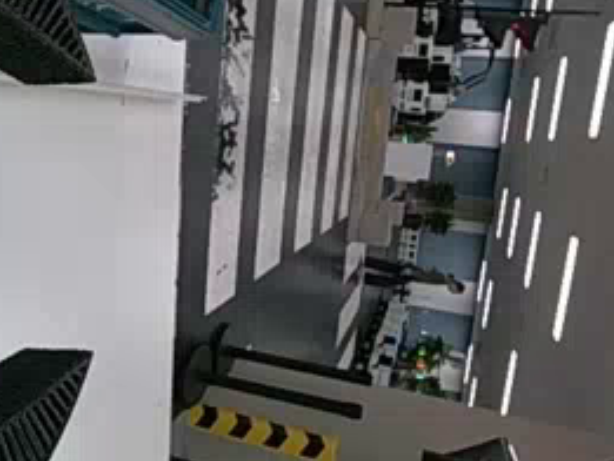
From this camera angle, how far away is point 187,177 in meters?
2.307

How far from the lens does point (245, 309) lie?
3356mm

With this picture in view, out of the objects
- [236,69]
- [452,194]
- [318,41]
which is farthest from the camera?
[452,194]

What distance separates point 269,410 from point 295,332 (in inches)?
79.16

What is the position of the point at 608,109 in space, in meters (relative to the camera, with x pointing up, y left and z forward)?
(1.290, -3.182, 5.544)

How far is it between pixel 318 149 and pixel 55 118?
427.4 centimetres

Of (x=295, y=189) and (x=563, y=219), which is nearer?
(x=295, y=189)

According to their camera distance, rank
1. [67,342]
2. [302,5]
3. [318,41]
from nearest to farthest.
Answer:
[67,342] → [302,5] → [318,41]

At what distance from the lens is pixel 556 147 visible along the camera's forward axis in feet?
25.672

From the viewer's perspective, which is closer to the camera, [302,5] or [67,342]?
[67,342]

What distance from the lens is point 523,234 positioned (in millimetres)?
9589

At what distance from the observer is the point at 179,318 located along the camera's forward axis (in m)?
2.448

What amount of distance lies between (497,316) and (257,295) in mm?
8455

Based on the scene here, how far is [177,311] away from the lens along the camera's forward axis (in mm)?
2443

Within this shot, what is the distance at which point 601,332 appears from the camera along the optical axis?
483.5 cm

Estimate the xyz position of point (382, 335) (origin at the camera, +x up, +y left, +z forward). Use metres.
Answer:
(-2.111, -1.497, 10.473)

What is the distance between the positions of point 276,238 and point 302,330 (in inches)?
61.00

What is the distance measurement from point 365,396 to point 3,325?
112.73 inches

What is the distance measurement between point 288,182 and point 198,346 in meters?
1.645

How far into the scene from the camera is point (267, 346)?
13.003ft

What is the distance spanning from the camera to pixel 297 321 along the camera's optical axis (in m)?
4.826

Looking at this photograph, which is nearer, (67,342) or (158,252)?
(67,342)

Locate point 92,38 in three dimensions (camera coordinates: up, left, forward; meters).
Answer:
(0.202, 0.225, 0.516)
